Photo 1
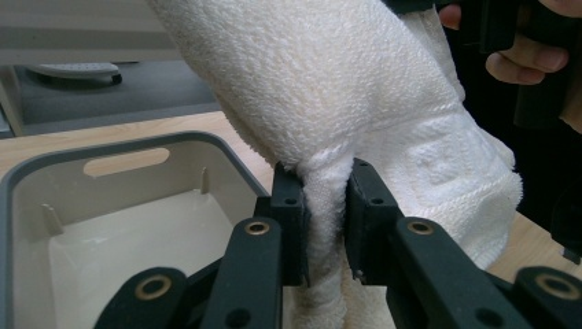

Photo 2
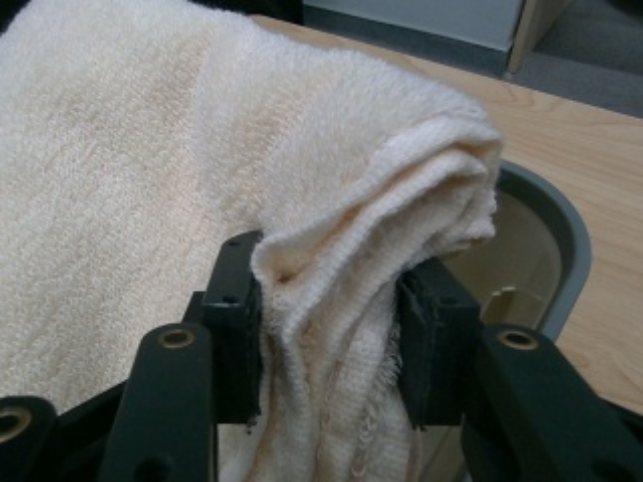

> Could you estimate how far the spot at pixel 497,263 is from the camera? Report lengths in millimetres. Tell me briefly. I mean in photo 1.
Estimated at 396 mm.
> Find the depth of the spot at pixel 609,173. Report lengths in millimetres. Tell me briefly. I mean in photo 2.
Estimated at 277 mm.
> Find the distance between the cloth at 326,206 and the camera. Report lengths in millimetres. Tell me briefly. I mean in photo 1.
About 87 mm from the camera.
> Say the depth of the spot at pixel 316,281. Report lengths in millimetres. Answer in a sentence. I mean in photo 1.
It's roughly 88 mm from the lens.
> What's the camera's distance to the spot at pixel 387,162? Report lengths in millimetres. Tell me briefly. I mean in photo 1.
About 116 mm from the camera.
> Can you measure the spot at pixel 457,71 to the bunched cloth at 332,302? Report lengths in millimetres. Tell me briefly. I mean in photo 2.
~326 mm
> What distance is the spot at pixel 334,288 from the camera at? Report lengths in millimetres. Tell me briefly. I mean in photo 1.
Maybe 90 mm.
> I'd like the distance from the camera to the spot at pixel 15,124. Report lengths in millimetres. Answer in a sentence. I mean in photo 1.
Its depth is about 1170 mm.
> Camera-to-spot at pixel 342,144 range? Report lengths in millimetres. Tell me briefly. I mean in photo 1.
Somewhere near 89 mm.
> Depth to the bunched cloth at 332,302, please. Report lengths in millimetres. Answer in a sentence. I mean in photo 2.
I'd estimate 84 mm.
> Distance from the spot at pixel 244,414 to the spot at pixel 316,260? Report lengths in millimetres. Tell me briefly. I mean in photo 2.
31 mm
